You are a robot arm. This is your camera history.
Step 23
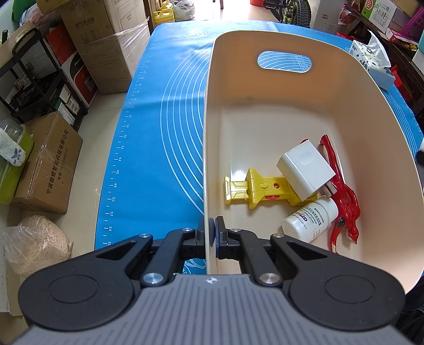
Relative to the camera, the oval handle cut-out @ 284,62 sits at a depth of 34.2 cm.
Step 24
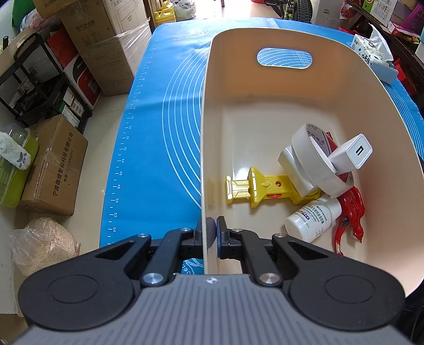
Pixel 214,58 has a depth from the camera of 17.8 cm.
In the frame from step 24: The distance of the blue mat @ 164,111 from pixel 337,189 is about 26.0 cm.
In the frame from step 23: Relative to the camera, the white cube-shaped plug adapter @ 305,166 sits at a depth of 18.4 cm.
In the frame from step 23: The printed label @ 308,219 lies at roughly 18.1 cm from the camera.
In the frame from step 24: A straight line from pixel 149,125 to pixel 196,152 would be 8.9 cm long.
